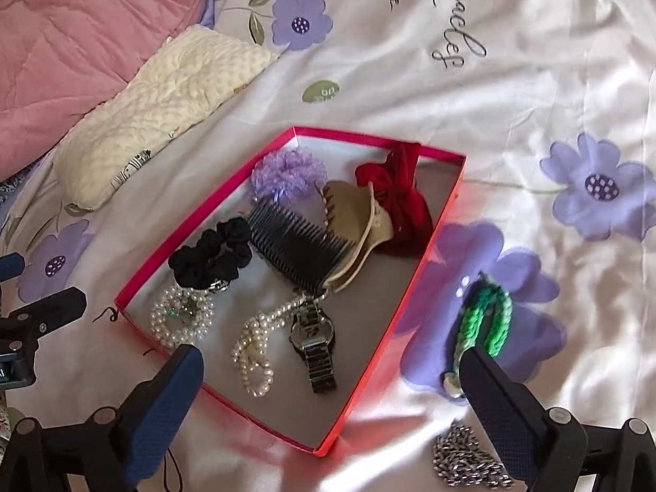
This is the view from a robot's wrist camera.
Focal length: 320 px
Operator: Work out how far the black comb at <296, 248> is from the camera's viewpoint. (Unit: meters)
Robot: about 0.249 meters
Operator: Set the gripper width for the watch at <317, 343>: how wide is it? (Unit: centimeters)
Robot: about 2.7 centimeters
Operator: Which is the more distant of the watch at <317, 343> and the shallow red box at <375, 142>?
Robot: the shallow red box
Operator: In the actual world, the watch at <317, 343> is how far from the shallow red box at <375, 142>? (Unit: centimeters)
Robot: about 23.2 centimeters
